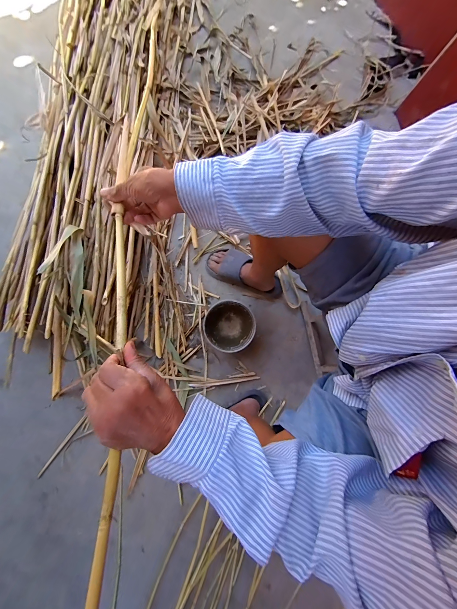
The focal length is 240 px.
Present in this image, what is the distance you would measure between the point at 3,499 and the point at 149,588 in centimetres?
53.1

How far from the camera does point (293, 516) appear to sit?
0.267 m

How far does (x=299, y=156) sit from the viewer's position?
0.923ft

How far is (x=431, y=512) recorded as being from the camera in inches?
8.76

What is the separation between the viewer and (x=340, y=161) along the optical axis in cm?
26.7

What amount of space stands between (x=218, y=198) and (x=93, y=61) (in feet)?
3.197

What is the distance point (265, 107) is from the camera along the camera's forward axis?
0.909 m

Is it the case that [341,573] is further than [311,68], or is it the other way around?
[311,68]

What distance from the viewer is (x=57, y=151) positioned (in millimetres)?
756

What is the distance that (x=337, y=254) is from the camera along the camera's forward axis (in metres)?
0.399

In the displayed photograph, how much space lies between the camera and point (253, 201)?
330 millimetres

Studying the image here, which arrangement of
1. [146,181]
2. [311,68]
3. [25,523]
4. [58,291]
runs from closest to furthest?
[146,181], [58,291], [25,523], [311,68]

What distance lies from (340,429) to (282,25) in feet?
5.032

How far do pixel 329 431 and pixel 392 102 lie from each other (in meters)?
1.245

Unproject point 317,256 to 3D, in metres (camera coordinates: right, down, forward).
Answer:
(0.153, -0.083, 0.414)

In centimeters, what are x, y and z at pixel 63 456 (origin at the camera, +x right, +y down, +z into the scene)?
(-52.0, 48.2, 75.9)

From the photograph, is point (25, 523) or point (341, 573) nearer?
point (341, 573)

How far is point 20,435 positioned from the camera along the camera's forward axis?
2.512ft

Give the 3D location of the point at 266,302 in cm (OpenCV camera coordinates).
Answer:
(13.0, -0.7, 83.3)

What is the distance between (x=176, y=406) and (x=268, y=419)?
1.942 feet

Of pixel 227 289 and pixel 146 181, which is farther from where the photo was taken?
pixel 227 289

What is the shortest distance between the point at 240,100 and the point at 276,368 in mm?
940

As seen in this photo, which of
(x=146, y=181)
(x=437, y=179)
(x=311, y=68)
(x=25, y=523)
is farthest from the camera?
(x=311, y=68)
